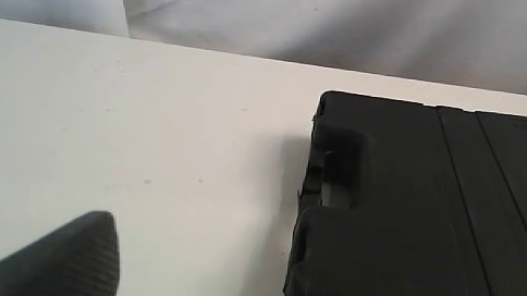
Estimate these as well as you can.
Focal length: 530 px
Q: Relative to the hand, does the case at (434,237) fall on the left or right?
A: right
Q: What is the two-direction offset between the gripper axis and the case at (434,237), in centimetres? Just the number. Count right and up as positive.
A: (6.3, -11.5)
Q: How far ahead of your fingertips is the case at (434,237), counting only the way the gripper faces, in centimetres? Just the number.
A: 19.3
